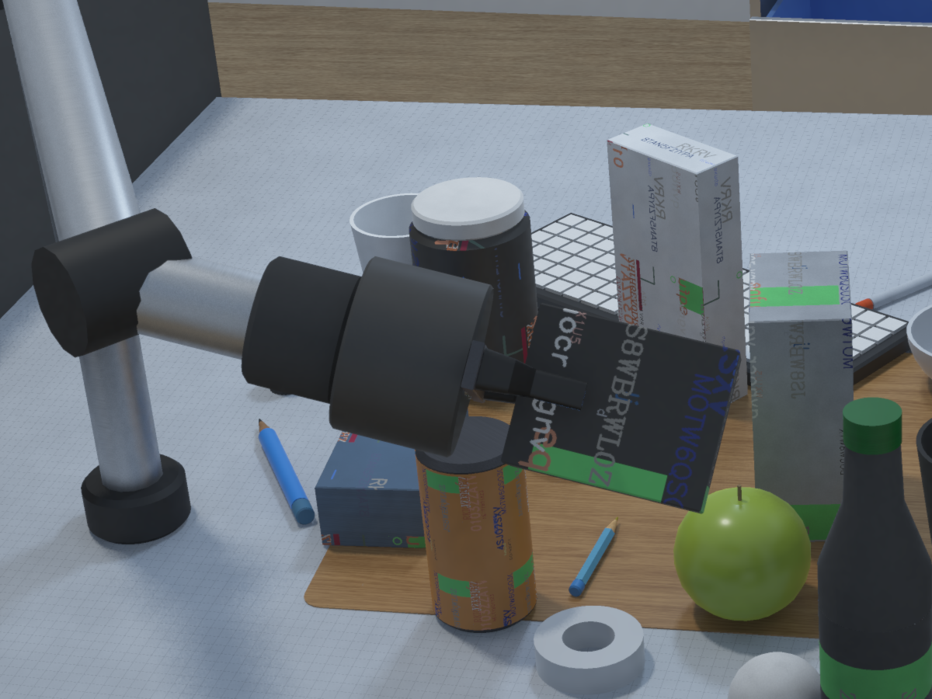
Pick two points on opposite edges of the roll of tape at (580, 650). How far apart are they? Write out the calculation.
Actual size ≈ 6.5 cm
Edges: (535, 655), (643, 645)
Size in the image = √((643 − 535)² + (655 − 645)²) = 108 px
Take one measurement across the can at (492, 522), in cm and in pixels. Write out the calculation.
Actual size ≈ 6.5 cm
Edges: (424, 530), (529, 518)
Size in the image = √((529 − 424)² + (530 − 518)²) = 106 px
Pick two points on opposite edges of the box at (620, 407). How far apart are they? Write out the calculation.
Actual size ≈ 7.5 cm
Edges: (601, 488), (641, 327)
Size in the image = √((641 − 601)² + (488 − 327)²) = 166 px
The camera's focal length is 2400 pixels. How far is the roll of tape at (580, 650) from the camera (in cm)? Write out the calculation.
Distance = focal length × actual size ÷ size in the image = 2400 × 6.5 ÷ 108 = 144.4 cm
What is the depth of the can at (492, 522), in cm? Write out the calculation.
Distance = focal length × actual size ÷ size in the image = 2400 × 6.5 ÷ 106 = 147.2 cm
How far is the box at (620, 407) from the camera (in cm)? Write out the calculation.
Distance = focal length × actual size ÷ size in the image = 2400 × 7.5 ÷ 166 = 108.4 cm
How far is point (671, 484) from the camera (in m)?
1.087
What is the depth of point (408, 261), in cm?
179.0
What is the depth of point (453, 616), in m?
1.485
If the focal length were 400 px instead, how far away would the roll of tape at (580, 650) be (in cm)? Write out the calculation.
Distance = focal length × actual size ÷ size in the image = 400 × 6.5 ÷ 108 = 24.1 cm
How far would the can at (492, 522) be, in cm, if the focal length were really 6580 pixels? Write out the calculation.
Distance = focal length × actual size ÷ size in the image = 6580 × 6.5 ÷ 106 = 403.5 cm
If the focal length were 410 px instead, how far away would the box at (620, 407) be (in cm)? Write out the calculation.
Distance = focal length × actual size ÷ size in the image = 410 × 7.5 ÷ 166 = 18.5 cm
